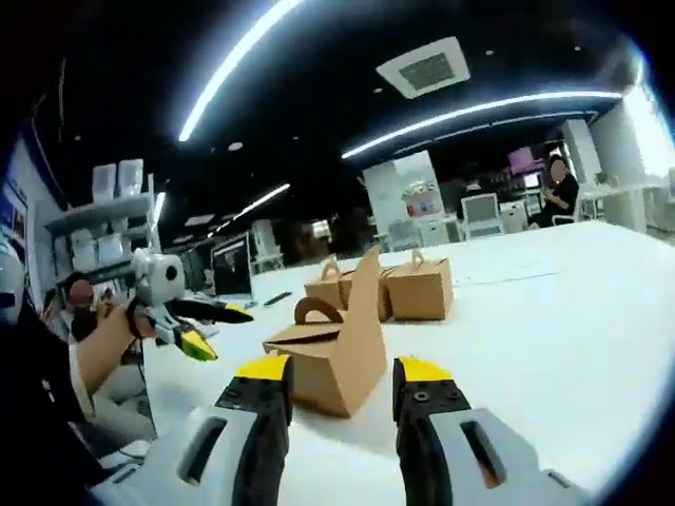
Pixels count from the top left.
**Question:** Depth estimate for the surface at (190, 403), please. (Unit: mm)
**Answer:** 209 mm

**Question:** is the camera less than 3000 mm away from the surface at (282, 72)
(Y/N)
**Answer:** Y

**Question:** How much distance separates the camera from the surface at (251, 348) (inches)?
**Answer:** 15 in

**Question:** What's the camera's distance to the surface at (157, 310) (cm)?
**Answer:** 22 cm

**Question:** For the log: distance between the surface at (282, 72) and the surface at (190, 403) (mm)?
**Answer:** 2355 mm

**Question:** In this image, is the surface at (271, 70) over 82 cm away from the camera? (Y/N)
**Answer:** Y

